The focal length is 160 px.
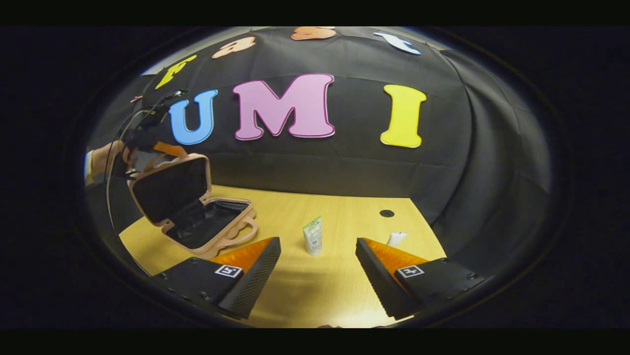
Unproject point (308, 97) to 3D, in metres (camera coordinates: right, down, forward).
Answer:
(-0.023, -0.317, 0.455)

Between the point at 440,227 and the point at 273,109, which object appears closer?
the point at 273,109

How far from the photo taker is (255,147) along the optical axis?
0.559 metres

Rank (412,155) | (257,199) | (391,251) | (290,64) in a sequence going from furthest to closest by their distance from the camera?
(257,199) > (412,155) > (290,64) > (391,251)

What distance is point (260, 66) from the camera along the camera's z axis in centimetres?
41.3

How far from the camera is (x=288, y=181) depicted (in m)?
0.639

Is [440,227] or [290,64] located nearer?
[290,64]

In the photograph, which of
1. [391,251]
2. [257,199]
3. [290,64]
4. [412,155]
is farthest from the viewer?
[257,199]

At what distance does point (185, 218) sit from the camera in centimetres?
38.7

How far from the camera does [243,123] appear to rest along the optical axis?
1.669ft

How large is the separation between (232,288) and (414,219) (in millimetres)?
608

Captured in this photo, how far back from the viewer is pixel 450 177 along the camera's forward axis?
1.803 ft

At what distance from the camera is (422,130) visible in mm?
473

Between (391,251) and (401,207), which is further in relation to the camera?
(401,207)

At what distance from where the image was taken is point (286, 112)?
483mm

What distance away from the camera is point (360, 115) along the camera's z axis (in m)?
0.473

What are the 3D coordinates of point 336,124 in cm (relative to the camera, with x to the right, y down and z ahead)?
(7.0, -21.7, 49.4)

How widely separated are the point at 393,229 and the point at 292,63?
74.3cm

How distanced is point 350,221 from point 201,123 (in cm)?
76.2

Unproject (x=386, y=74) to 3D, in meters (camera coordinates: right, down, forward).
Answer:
(0.254, -0.433, 0.394)

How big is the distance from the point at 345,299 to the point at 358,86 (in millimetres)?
675

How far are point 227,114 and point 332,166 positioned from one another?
48.5 cm

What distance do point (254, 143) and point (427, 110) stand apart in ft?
2.276
